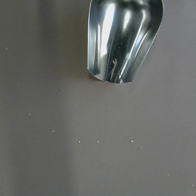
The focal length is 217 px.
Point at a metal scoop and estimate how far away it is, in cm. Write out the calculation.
Position in the image: (123, 31)
Edges: (88, 25), (159, 28)
Size in pixels = sqrt((159 - 88)^2 + (28 - 25)^2) = 71 px
True size ≈ 9.7 cm
Depth = focal length * true size / size in pixels = 217 * 9.7 / 71 = 29.6 cm
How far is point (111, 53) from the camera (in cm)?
30.6
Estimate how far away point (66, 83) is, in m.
0.325
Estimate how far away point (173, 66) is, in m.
0.331
